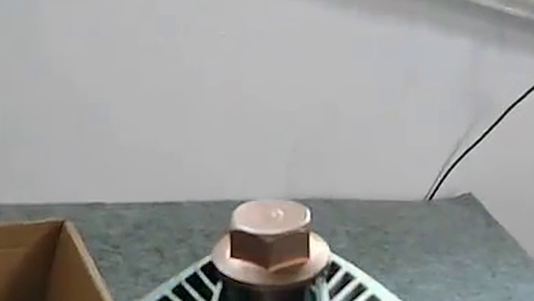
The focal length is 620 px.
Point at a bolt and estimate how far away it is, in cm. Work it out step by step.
Position in the image: (268, 236)
Endpoints: (230, 236), (309, 236)
Size in pixels = 309 − 230 = 79 px
Physical size ≈ 1.5 cm
Depth = focal length × physical size / size in pixels = 620 × 1.5 / 79 = 11.8 cm
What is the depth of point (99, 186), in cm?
50.1
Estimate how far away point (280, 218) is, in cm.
11.6
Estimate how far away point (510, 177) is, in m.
0.818
